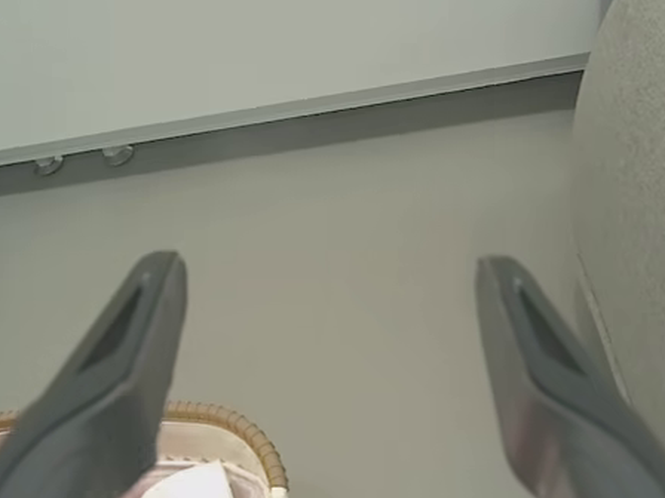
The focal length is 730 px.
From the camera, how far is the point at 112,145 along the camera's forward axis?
0.812m

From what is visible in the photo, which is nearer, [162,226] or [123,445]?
[123,445]

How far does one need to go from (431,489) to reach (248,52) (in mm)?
446

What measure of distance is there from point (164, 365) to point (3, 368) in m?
0.682

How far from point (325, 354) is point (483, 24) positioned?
1.163 feet

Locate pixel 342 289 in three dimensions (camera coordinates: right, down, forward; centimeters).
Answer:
(0.9, 3.8, 68.6)

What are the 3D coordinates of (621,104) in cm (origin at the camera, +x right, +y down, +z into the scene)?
(15.0, -7.6, 38.1)

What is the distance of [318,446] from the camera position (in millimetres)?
582

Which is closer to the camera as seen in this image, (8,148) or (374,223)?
(374,223)

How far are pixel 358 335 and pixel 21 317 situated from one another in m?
0.357

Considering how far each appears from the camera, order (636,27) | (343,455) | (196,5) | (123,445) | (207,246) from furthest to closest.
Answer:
1. (207,246)
2. (196,5)
3. (343,455)
4. (636,27)
5. (123,445)

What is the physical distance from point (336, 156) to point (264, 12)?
189mm

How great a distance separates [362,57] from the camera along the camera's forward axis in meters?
0.734

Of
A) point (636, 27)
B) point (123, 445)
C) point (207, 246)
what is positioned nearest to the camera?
point (123, 445)

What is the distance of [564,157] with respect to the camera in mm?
747

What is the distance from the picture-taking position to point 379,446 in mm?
573

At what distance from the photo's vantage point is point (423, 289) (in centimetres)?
66.7

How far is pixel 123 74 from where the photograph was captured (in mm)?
744

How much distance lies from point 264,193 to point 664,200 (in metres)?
0.517

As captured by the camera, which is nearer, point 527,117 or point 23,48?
point 23,48

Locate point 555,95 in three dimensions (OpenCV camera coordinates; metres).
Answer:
(0.248, -0.172, 0.814)

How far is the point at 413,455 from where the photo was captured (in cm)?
56.3

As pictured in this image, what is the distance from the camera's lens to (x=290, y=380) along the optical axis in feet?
2.066
